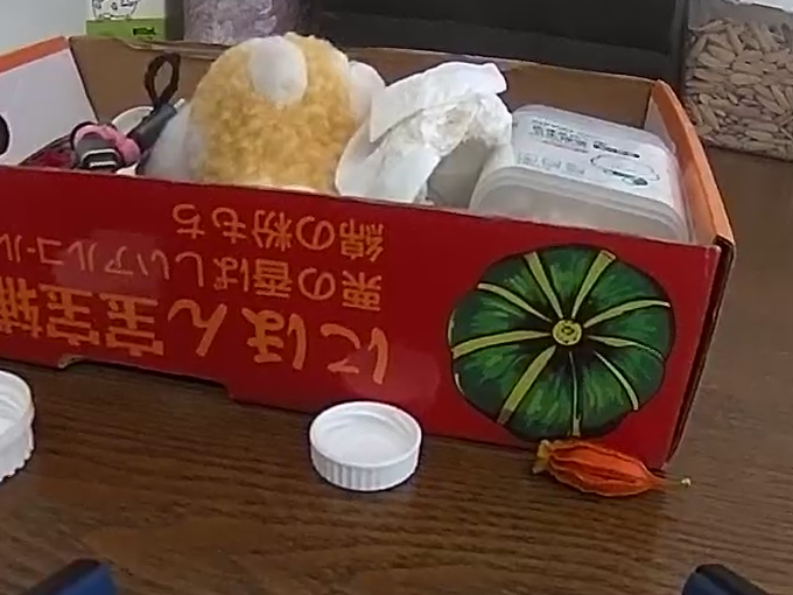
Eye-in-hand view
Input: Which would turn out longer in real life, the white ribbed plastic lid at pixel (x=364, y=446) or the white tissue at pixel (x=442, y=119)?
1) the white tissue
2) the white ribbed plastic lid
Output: 1)
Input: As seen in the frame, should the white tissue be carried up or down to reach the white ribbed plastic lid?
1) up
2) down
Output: 2)
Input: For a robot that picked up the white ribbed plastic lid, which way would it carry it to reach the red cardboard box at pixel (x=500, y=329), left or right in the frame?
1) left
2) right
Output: 2)
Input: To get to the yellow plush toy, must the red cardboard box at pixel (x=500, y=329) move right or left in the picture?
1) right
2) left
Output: 2)
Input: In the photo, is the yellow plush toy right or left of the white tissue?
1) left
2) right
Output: 1)
